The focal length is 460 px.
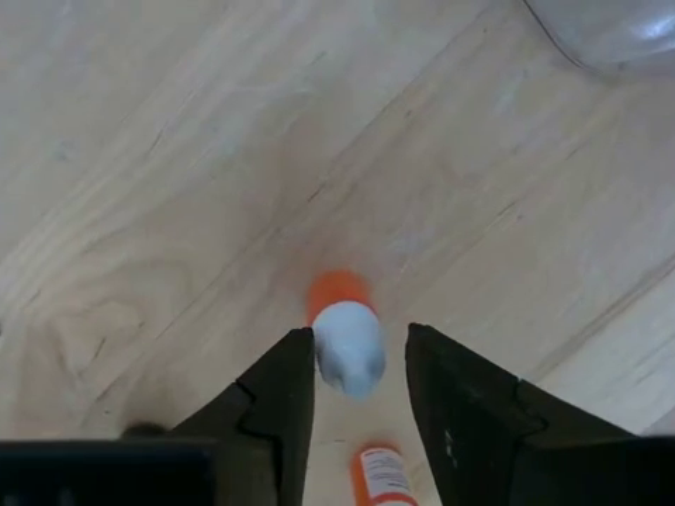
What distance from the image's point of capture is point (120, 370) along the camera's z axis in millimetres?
137

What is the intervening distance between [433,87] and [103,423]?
14.3cm

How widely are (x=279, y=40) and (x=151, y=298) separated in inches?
3.21

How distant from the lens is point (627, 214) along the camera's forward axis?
0.143 metres

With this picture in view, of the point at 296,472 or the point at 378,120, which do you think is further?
the point at 378,120

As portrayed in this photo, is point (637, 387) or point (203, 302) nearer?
point (203, 302)

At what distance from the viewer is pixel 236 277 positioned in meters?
0.134

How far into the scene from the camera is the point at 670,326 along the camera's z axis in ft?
0.507

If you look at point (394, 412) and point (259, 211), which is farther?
point (394, 412)

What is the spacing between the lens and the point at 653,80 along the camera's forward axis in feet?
0.436

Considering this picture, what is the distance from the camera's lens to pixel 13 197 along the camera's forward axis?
0.121m

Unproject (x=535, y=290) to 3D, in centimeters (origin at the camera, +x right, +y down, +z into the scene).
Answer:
(6.2, 1.2, 14.6)

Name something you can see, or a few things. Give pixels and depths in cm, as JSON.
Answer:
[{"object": "small orange bottle", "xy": [343, 338], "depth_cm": 10.2}]

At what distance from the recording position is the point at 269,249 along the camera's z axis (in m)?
0.133

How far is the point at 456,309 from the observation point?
14.5 centimetres

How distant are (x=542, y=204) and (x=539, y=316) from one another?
36 mm

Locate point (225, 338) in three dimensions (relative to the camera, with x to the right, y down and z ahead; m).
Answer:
(-0.035, 0.026, 0.138)

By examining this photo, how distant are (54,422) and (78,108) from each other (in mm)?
97
